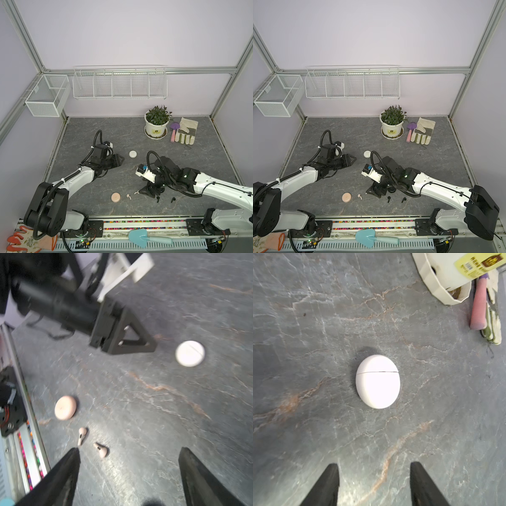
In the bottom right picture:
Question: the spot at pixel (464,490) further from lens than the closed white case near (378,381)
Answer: yes

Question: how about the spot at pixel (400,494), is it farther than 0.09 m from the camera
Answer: yes

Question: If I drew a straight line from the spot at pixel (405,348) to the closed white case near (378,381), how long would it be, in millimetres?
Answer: I get 79 mm.

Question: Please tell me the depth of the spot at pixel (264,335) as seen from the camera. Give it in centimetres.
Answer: 11.2 cm, roughly.

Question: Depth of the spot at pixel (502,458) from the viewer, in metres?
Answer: 0.381 m from the camera.

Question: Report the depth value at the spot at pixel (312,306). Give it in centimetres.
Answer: Close to 13.7 cm.

